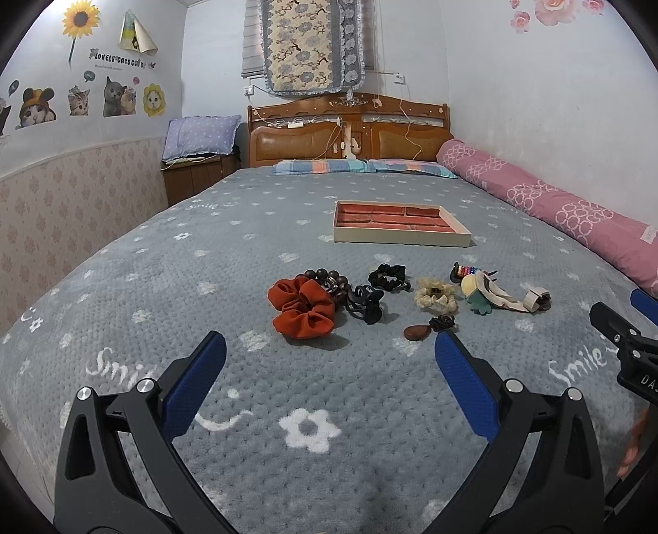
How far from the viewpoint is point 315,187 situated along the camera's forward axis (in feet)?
3.883

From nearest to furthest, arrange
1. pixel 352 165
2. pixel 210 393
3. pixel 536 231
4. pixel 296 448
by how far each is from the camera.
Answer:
pixel 296 448
pixel 210 393
pixel 536 231
pixel 352 165

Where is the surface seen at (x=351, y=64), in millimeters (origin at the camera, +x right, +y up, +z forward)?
(180, 1625, 1620)

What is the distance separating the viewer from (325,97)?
185.5 centimetres

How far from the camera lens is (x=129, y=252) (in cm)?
52.5

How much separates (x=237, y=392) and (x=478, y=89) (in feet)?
7.133

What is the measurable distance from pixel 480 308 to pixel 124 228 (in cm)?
196.5

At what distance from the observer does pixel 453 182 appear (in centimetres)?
143.1

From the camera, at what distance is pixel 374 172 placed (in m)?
1.618

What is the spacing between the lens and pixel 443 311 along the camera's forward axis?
327 mm

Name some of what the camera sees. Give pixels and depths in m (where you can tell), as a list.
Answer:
- brown pendant (416, 332): 0.299 m
- tray (401, 240): 0.552 m
- headboard (350, 132): 1.899 m
- grey bedspread (165, 288): 0.383 m
- black scrunchie (389, 277)
- cream scrunchie (436, 297)

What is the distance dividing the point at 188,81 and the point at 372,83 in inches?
69.67

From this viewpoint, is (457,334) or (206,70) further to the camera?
(206,70)

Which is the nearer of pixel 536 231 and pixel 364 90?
pixel 536 231

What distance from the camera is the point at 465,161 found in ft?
4.913

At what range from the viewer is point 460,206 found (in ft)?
2.944

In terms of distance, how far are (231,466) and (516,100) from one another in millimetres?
1851

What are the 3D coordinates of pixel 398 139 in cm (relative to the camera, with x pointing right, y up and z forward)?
(57.6, 101.6, 188.2)
